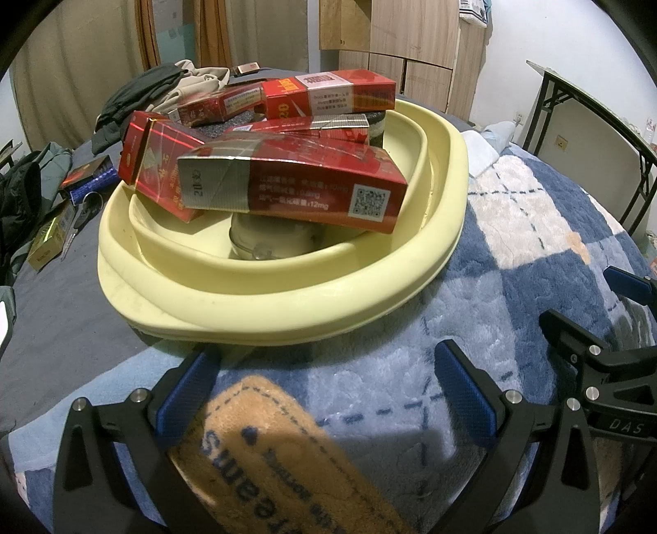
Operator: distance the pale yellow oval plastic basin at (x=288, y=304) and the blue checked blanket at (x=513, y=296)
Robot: Approximately 11.8 cm
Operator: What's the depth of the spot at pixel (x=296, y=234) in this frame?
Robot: Approximately 10.0 cm
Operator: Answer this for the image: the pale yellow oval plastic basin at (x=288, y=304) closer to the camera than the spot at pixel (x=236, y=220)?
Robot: Yep
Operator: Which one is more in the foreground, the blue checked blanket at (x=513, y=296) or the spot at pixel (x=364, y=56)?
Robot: The blue checked blanket at (x=513, y=296)
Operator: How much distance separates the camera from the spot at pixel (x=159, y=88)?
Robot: Approximately 30.0 cm
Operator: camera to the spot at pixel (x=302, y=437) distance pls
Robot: Approximately 7.9 cm
